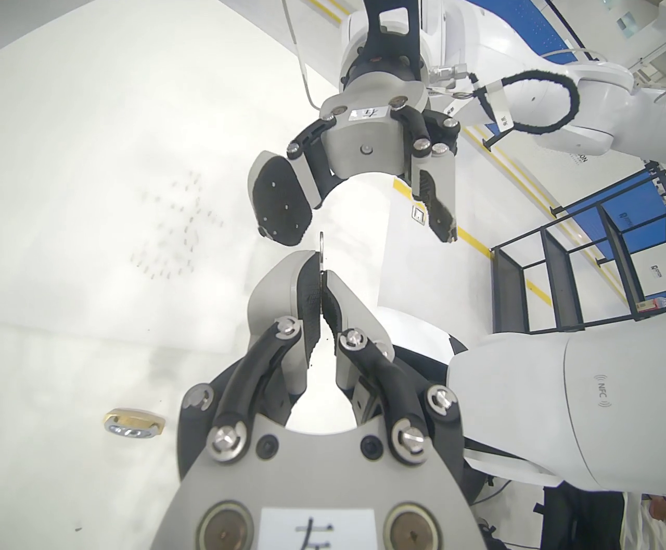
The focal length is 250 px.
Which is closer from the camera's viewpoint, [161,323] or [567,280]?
[161,323]

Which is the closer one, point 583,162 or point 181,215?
point 181,215

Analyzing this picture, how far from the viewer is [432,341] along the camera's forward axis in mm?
907

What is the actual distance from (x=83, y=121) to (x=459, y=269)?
2.07 metres

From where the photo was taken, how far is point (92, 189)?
9.78 inches

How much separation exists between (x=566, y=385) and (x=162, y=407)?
1.595ft

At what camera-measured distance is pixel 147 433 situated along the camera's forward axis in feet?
0.59

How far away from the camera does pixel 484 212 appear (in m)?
2.39

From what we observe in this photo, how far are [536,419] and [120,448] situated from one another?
1.622ft

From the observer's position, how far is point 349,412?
1.067 ft

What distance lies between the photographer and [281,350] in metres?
0.08

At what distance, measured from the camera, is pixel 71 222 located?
0.757ft

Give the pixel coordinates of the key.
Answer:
(321, 251)

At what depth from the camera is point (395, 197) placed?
175.6 centimetres

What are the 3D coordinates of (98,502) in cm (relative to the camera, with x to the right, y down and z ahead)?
(-18.6, 18.6, 18.0)

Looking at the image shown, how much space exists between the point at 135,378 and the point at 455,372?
1.693 feet

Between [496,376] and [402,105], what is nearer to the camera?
[402,105]

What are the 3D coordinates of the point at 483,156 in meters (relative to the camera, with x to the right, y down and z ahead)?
(1.904, -1.431, 2.890)
